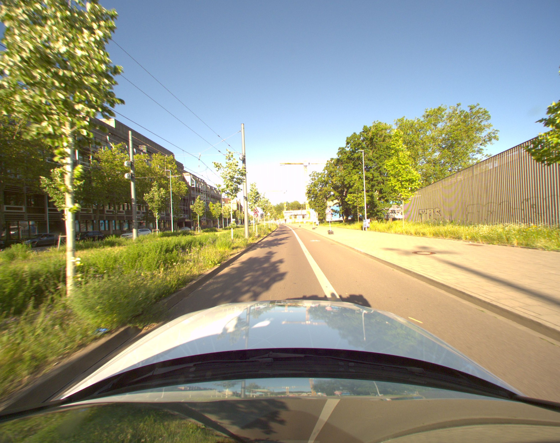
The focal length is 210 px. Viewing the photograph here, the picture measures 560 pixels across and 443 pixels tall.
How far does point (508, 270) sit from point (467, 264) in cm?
89

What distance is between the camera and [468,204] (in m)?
19.5

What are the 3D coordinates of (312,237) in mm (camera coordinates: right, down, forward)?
(2688, 1605, 19507)

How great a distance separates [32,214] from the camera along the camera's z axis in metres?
32.3

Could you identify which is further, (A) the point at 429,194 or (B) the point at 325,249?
(A) the point at 429,194

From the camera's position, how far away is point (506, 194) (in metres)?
15.9

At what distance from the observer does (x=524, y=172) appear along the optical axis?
14500mm

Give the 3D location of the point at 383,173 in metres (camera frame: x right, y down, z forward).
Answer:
(14.86, -6.83, 31.20)

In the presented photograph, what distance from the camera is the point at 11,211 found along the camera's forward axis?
95.5 feet

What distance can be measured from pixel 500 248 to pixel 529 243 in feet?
4.14

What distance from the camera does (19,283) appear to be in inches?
133

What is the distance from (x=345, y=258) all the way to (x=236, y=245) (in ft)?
21.2

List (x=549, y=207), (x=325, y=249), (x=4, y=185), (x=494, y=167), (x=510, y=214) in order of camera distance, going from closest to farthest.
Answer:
(x=325, y=249) < (x=549, y=207) < (x=510, y=214) < (x=494, y=167) < (x=4, y=185)

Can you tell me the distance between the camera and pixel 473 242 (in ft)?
32.1

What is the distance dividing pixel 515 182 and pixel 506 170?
1.16 metres

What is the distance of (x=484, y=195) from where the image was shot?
17.8 metres

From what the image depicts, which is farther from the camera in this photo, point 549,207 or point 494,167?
point 494,167

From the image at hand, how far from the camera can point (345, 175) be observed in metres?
34.3

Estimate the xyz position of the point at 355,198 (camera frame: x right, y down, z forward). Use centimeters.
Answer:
(1026, -304, 3013)

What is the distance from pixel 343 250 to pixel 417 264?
449cm

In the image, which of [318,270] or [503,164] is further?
[503,164]

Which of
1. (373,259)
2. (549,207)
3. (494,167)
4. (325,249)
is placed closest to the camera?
(373,259)

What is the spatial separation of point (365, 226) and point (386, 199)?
568 inches
